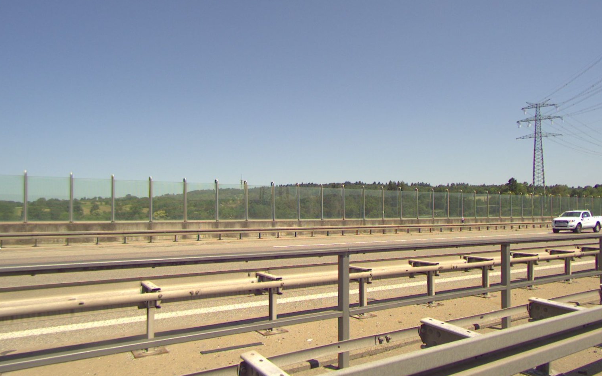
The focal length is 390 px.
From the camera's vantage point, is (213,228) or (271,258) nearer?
(271,258)

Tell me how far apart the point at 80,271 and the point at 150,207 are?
503 inches

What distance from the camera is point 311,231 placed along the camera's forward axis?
91.4ft

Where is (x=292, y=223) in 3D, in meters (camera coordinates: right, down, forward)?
(-0.61, 2.33, 27.05)

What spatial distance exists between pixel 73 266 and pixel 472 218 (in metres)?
35.5

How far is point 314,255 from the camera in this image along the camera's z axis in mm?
13726

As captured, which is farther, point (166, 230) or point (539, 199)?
point (539, 199)

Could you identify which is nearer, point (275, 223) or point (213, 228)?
point (213, 228)

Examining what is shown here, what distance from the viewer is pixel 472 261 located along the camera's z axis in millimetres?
6219

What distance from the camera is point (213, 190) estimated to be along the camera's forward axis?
949 inches

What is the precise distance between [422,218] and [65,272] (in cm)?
2968

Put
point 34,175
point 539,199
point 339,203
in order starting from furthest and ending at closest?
point 539,199, point 339,203, point 34,175

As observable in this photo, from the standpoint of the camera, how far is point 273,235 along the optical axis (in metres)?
24.5

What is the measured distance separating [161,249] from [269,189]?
37.3 ft

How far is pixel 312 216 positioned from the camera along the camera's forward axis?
2810 cm

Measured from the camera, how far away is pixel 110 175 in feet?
69.0

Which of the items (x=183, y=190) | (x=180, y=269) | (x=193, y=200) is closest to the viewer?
(x=180, y=269)

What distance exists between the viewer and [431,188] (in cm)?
3519

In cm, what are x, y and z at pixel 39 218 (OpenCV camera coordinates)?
(-1315, 148, 1915)

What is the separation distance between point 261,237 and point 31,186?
40.6 feet

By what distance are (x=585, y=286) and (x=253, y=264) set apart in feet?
24.3

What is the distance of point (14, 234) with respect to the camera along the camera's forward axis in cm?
1748

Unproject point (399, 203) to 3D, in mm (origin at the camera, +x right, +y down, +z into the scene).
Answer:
(8123, 1280, 32863)
